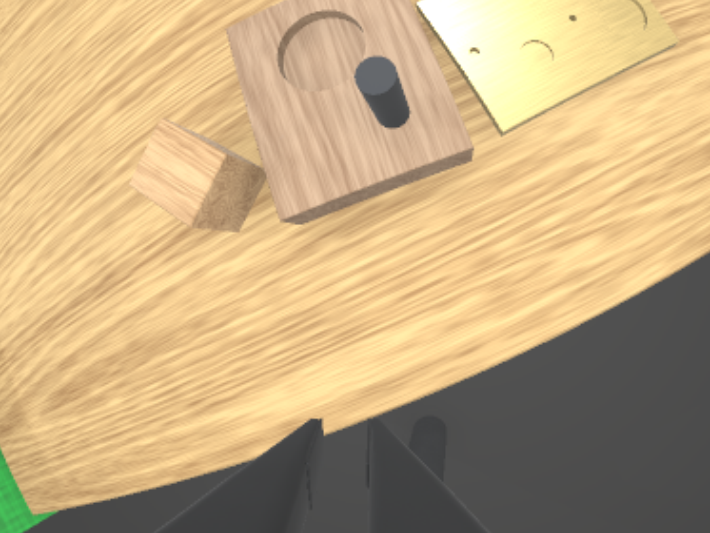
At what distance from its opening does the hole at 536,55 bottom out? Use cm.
0.3cm
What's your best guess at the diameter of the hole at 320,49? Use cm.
5.5cm
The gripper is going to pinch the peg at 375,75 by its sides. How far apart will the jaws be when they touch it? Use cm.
1.9cm
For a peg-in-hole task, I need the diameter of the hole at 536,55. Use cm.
2.2cm
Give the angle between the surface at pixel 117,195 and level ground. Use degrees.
0°
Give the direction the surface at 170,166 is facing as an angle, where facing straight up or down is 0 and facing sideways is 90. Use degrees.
0°
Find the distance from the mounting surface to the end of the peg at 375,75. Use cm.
5.4cm
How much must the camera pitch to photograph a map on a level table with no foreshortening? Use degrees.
13°
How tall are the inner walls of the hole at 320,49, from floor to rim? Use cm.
1.0cm
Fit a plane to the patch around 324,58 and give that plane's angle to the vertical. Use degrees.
90°
